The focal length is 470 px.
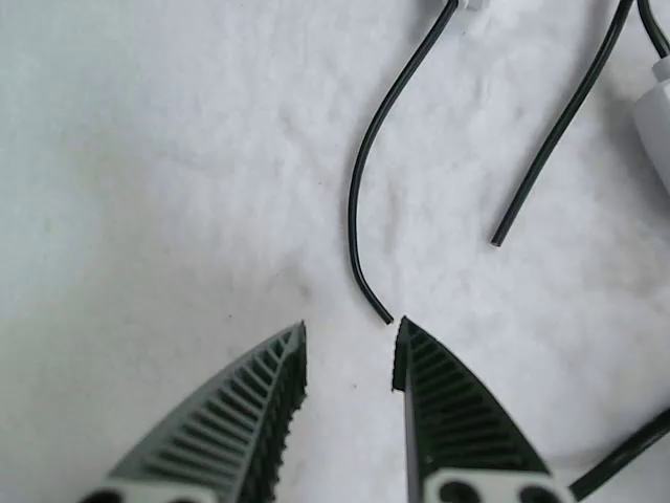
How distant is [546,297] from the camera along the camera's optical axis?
164 millimetres

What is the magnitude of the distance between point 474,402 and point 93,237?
0.167 meters

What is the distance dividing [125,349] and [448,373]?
5.36 inches

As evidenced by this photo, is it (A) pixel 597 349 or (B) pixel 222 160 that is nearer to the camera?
(A) pixel 597 349

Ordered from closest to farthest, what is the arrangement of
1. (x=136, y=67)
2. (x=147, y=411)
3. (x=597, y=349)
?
(x=597, y=349) < (x=147, y=411) < (x=136, y=67)

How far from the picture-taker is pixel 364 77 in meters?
0.186

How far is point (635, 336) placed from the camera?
0.158 m

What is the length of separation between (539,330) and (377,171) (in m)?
0.081

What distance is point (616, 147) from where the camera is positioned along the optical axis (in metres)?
0.167

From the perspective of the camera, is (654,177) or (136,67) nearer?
(654,177)

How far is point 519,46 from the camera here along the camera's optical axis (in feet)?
0.583

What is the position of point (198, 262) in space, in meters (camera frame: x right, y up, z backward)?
(-0.054, -0.004, -0.187)

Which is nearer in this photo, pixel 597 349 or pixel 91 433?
pixel 597 349

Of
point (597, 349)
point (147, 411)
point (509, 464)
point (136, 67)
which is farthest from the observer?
point (136, 67)

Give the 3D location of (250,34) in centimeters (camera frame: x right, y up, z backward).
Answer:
(-3.5, 9.1, -19.7)

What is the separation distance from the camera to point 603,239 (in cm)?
16.4

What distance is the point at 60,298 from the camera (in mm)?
194

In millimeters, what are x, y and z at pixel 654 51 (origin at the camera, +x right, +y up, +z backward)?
(115, 72, -169)

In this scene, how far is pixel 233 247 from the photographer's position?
185mm

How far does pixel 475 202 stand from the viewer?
0.173 meters

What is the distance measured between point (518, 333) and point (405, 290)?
41mm

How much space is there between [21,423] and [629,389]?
227mm

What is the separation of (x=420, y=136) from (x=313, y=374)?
0.320 ft
